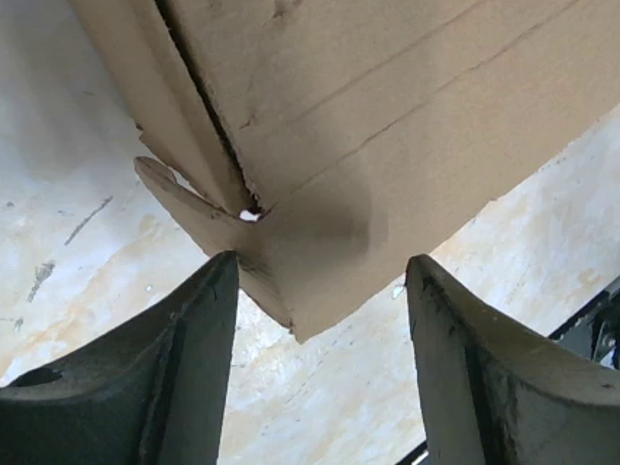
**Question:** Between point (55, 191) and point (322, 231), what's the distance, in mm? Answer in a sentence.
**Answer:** The distance of point (55, 191) from point (322, 231) is about 80 mm.

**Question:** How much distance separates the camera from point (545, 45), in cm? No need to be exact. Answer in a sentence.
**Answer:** Relative to the camera, point (545, 45) sits at a depth of 15 cm.

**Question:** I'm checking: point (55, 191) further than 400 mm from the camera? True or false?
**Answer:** false

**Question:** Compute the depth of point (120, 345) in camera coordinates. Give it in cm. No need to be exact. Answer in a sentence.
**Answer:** The camera is separated from point (120, 345) by 9 cm.

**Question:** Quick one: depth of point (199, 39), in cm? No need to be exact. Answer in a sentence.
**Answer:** Point (199, 39) sits 10 cm from the camera.

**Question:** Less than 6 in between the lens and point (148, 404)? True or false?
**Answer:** true

